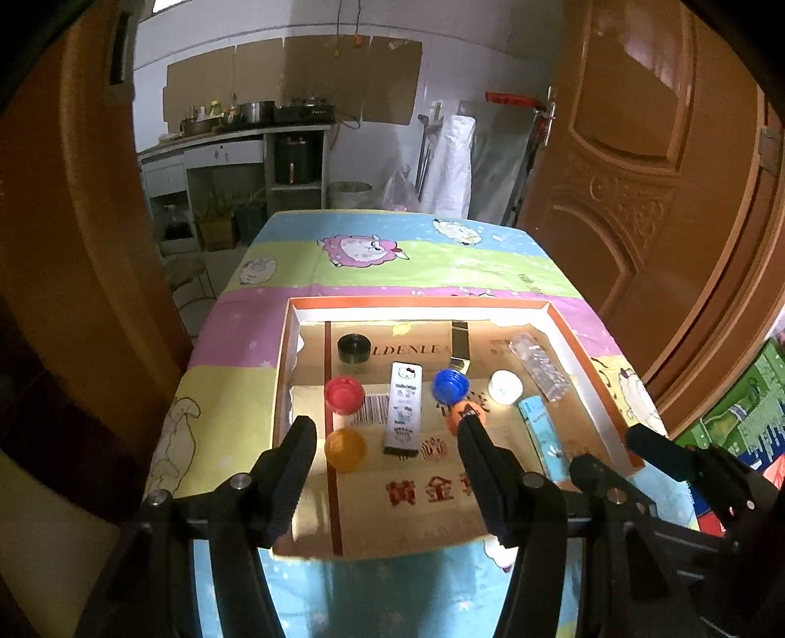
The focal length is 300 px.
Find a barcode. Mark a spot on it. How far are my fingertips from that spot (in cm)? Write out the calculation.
Where the fingertips would meet: at (388, 421), depth ≈ 13.1 cm
Barcode: at (374, 408), depth ≈ 23.5 cm
Forward = object depth − fingertip depth = 23.5 − 13.1 = 10.4 cm
Right of the fingertips ≈ -1.1 cm
Down from the fingertips ≈ 1.7 cm
Straight-line distance = √(forward² + right² + down²) = √(10.4² + (-1.1)² + 1.7²) = 10.6 cm
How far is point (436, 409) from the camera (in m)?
0.240
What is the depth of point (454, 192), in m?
1.335
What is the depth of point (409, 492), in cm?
19.4
